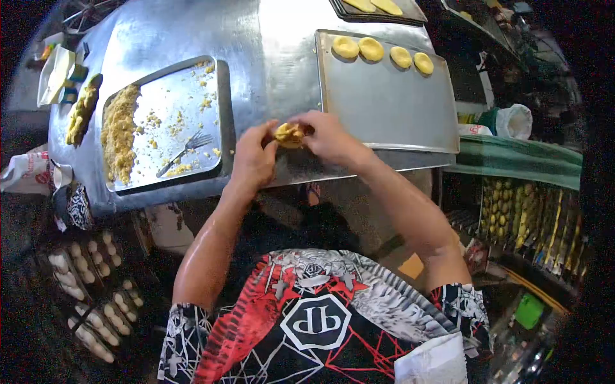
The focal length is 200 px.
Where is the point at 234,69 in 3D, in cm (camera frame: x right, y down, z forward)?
(-14.8, -30.4, 38.3)

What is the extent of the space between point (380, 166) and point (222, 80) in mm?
388

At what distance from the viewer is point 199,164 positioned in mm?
416

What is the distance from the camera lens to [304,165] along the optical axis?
0.43m

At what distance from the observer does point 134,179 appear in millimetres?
402

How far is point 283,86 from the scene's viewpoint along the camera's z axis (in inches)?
15.94

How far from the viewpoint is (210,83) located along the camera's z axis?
0.38m

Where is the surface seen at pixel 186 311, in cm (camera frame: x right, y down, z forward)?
(-17.7, 18.5, 23.9)

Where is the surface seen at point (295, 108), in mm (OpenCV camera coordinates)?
(0, -198, 414)

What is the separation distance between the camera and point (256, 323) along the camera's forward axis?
0.663 feet

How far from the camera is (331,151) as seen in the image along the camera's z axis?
0.32 metres

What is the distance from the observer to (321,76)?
40.4cm

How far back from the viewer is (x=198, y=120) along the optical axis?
39.8 centimetres
